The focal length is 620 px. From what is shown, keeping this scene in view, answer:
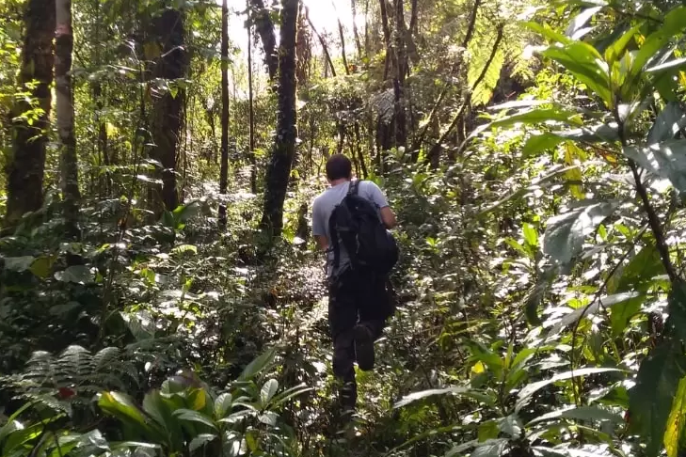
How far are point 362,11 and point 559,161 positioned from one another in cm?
1130

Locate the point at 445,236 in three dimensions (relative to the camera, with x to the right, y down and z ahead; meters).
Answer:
(0.79, 0.06, 4.79)

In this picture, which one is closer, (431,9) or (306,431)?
(306,431)

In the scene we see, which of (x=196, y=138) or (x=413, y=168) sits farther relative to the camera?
(x=196, y=138)

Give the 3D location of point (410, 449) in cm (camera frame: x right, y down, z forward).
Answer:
(29, 95, 267)

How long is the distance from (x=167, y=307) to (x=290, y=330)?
2.92 ft

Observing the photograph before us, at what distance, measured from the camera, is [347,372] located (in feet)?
13.9

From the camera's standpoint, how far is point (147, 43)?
621 cm

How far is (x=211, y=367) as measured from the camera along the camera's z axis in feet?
12.9

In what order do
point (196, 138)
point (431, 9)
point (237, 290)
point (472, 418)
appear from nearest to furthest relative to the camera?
point (472, 418) → point (237, 290) → point (431, 9) → point (196, 138)

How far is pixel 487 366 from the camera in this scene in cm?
202

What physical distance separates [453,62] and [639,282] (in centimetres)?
1005

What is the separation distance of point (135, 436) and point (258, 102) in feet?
41.0

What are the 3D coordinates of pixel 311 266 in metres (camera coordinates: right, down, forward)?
(-0.30, 0.37, 6.05)

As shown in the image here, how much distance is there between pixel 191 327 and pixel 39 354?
1.33m

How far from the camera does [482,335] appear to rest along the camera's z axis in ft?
12.1

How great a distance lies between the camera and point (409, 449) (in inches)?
107

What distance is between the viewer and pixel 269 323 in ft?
14.3

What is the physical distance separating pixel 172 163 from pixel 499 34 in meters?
5.88

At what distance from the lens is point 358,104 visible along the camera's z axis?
13.1m

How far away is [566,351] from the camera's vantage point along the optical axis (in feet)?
9.24

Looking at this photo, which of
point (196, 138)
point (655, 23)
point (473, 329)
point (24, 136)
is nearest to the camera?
point (655, 23)

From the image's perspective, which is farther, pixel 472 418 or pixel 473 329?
pixel 473 329
